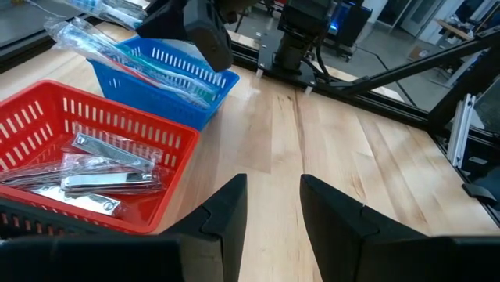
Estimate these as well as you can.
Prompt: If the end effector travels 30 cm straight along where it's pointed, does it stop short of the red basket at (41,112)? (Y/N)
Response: N

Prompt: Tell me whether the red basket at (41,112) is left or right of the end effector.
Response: Left

